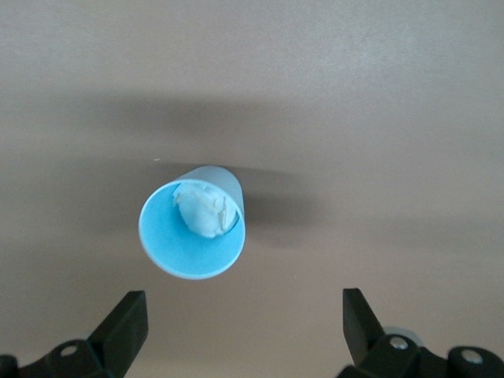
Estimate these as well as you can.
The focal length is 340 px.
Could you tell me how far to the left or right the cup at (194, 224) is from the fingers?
5.3 centimetres left, more or less.
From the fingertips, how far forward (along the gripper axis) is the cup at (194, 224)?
The cup at (194, 224): 13.4 centimetres.
